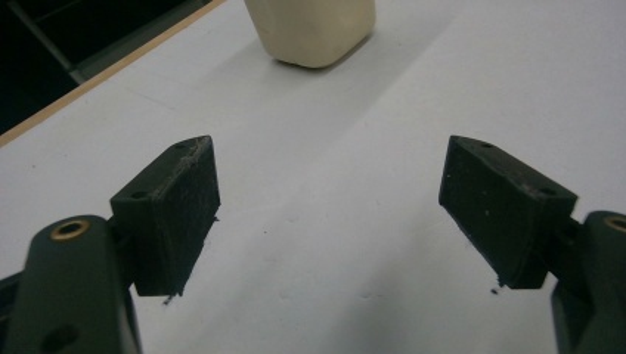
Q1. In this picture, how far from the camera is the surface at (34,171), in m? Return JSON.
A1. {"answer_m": 0.267}

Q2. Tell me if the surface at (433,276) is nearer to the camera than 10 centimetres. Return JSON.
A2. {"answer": false}

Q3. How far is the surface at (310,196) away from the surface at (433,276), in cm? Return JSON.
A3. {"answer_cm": 7.3}

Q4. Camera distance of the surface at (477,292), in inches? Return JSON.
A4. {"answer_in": 4.8}

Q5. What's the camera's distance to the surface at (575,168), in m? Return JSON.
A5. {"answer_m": 0.146}

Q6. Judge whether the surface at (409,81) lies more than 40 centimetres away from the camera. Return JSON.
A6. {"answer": false}

